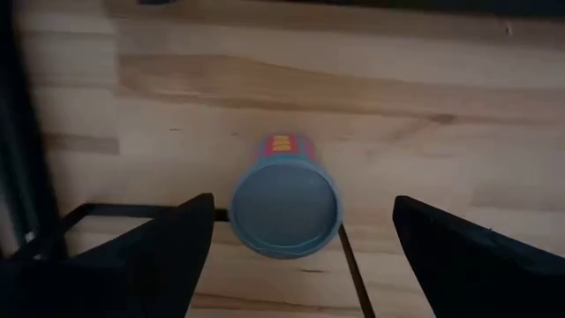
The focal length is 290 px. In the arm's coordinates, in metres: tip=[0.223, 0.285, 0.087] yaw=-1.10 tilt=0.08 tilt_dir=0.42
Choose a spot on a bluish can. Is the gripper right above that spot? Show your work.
Bluish can: at (285, 208)
Spot straight below the gripper: (303, 177)
Error right in the picture ≈ -0.009 m
Error up in the picture ≈ -0.018 m
Picture right, in the arm's axes = (cos(yaw), sin(yaw)) = (cos(-1.10), sin(-1.10)) = (0.454, -0.891)
Picture up, in the arm's axes = (-sin(yaw), cos(yaw)) = (0.891, 0.454)
Move = error right × picture right + error up × picture up = -0.009 × (0.454, -0.891) + (-0.018) × (0.891, 0.454) = (-0.020, 0.000) m
Target = tip + move = (0.223, 0.285) + (-0.020, 0.000) = (0.203, 0.285) m
Length of the move = √((-0.020)² + 0.000²) = 0.02000 m
Lined up (within 0.02 m)? 0.02000 ≥ 0.02, so no
